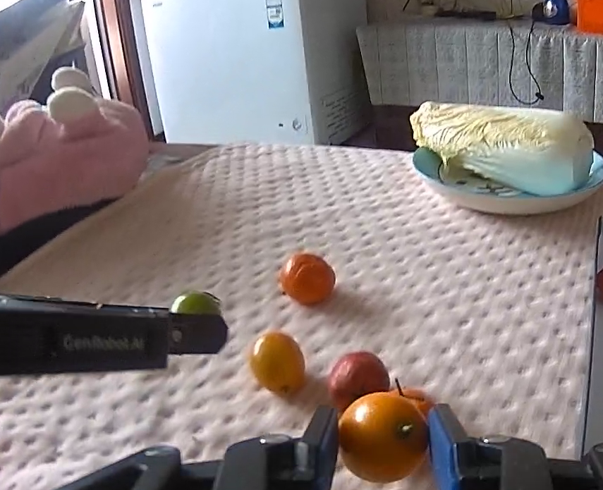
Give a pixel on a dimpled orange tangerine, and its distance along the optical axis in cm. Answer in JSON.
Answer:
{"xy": [308, 277], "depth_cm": 37.4}

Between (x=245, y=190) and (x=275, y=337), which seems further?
(x=245, y=190)

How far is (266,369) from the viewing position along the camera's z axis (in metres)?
0.298

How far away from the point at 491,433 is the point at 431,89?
1800mm

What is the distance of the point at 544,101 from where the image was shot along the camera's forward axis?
5.362ft

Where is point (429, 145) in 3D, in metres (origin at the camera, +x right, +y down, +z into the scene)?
(0.136, -0.109, 0.550)

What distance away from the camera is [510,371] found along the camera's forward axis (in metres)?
0.287

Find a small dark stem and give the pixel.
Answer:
(399,388)

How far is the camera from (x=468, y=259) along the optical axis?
1.335ft

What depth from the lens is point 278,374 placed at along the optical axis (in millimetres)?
295

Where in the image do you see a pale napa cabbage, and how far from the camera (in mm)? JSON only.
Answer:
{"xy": [505, 149], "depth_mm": 468}

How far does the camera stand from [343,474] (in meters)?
0.244

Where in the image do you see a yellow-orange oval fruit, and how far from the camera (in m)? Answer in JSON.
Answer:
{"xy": [278, 362], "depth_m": 0.297}

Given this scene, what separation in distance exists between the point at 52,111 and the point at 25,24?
89.7 centimetres

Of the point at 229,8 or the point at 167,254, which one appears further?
the point at 229,8

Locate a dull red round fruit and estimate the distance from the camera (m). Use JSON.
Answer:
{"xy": [359, 378], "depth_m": 0.270}

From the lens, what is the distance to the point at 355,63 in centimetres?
214.8

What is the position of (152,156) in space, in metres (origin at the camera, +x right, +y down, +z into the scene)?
(-0.237, -0.141, 0.801)

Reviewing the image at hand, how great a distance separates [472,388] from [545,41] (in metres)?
1.629

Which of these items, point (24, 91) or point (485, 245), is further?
point (24, 91)

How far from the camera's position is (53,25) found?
1256 millimetres

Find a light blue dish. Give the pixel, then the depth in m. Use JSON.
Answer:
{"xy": [519, 199], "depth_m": 0.426}

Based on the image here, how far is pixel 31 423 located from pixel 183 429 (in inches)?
4.53
